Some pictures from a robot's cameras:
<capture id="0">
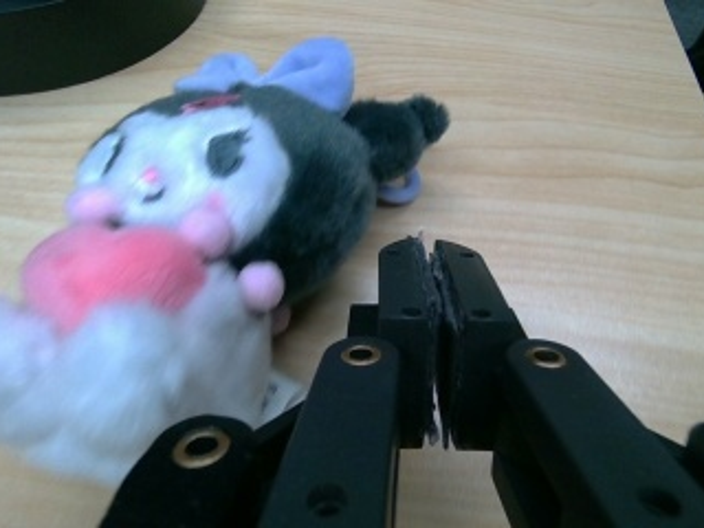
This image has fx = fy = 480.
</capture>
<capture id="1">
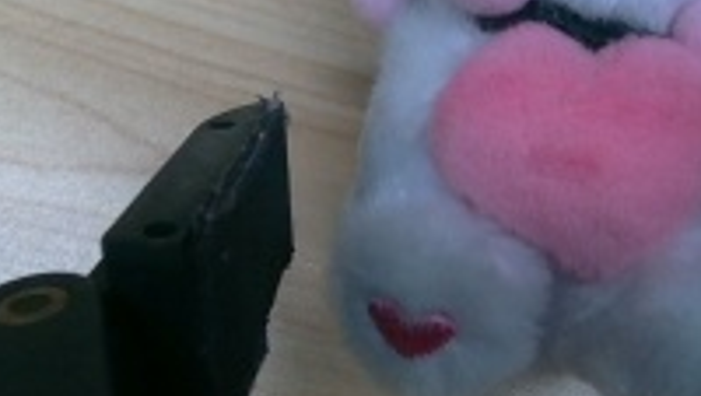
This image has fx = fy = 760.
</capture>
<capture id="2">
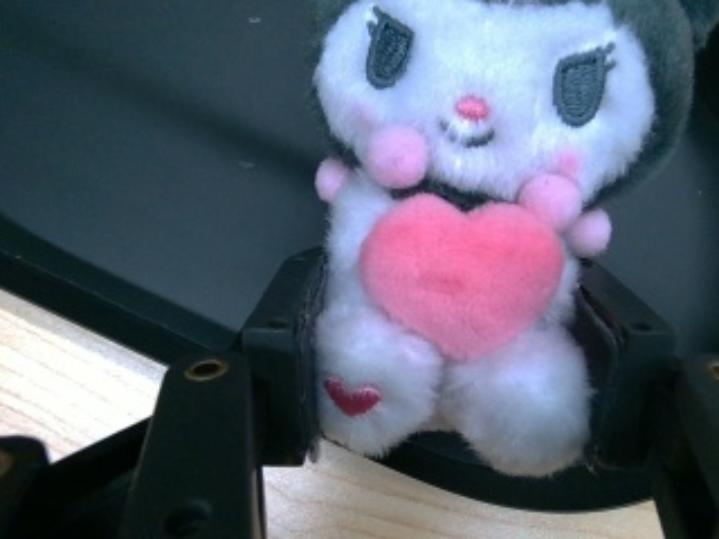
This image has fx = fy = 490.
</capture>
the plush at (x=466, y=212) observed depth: 7 cm
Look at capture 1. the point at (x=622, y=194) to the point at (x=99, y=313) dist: 5 cm
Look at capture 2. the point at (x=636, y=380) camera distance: 7 cm
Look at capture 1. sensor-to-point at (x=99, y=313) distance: 7 cm
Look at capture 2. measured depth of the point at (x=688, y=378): 6 cm
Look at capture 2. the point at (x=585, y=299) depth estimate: 8 cm
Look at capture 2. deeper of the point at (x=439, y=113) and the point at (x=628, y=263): The point at (x=628, y=263)
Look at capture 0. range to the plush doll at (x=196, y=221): 10 cm
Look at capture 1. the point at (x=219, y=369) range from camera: 8 cm
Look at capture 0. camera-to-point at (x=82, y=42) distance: 18 cm
